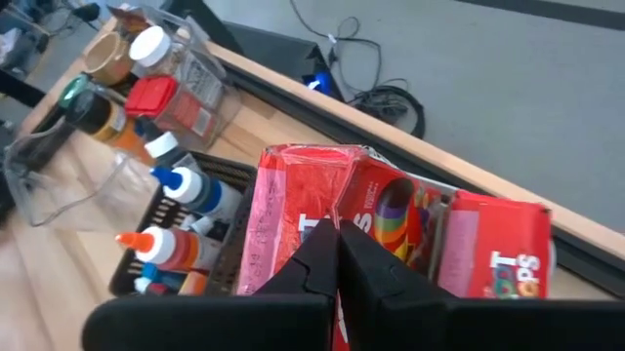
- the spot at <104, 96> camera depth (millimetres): 360
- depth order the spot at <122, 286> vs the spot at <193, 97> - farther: spot at <193, 97>
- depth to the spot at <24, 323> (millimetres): 413
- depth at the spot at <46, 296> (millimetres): 416
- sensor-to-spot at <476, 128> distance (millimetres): 1072
